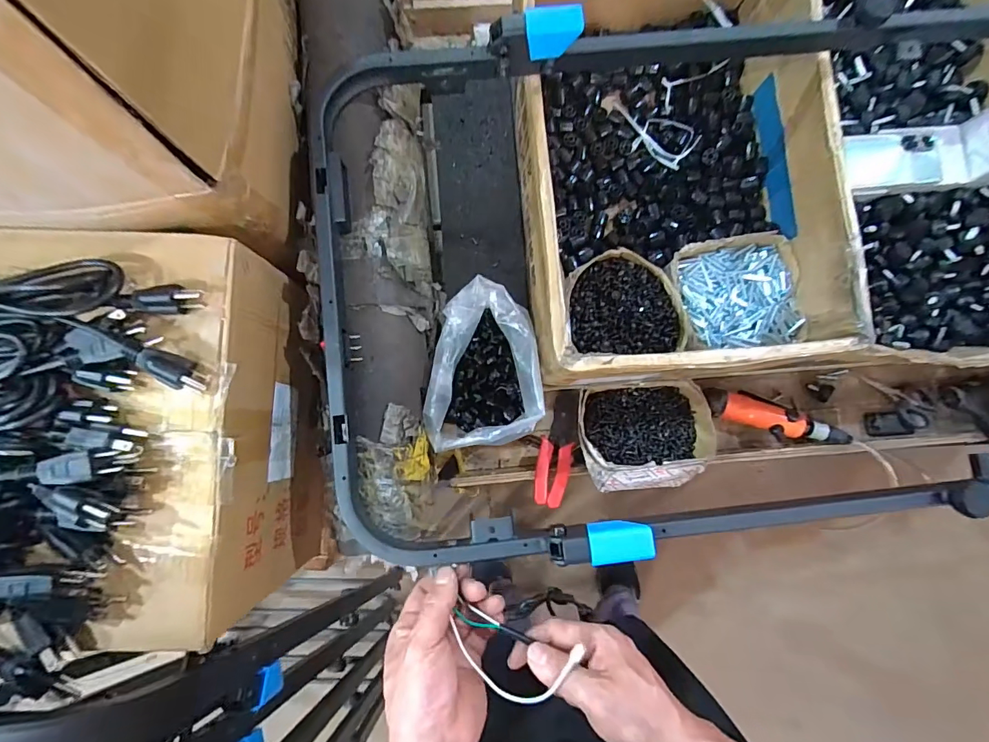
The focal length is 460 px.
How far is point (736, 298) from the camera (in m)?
0.576
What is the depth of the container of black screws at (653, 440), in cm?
60.6
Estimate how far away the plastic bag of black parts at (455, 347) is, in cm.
54.7
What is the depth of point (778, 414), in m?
0.654
